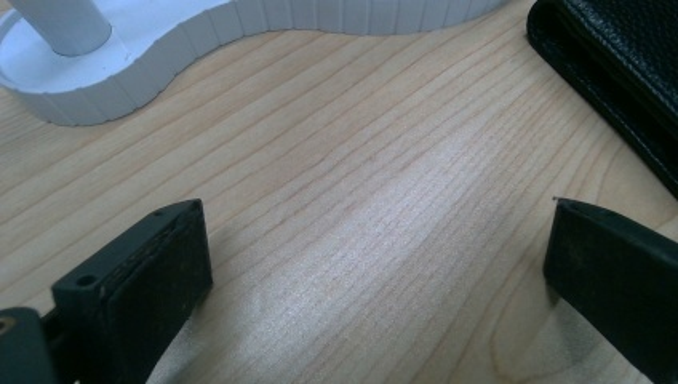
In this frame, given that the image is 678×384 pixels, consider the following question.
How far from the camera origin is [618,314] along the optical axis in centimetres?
6.7

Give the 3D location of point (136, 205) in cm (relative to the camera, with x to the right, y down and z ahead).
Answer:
(-6.2, 0.4, 10.5)

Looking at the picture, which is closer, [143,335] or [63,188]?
[143,335]

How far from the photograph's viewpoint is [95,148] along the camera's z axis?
0.377 feet

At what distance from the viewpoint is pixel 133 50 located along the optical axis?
0.116m

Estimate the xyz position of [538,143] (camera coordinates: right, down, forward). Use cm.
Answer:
(6.6, -1.6, 11.4)

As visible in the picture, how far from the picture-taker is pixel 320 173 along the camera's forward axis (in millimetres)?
110

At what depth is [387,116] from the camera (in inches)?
4.70

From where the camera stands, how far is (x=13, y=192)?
0.354 ft

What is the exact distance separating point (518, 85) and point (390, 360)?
104 mm

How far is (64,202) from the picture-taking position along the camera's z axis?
0.106 metres

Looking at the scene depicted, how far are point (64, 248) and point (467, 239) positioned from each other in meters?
0.116

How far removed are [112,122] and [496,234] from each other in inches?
5.15

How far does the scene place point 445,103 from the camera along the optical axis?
122 millimetres

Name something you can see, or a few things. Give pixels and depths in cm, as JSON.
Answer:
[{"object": "wallet", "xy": [616, 64], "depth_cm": 10.7}]

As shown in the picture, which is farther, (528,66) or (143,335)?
(528,66)

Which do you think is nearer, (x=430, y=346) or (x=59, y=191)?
(x=430, y=346)

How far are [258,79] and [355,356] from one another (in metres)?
0.098
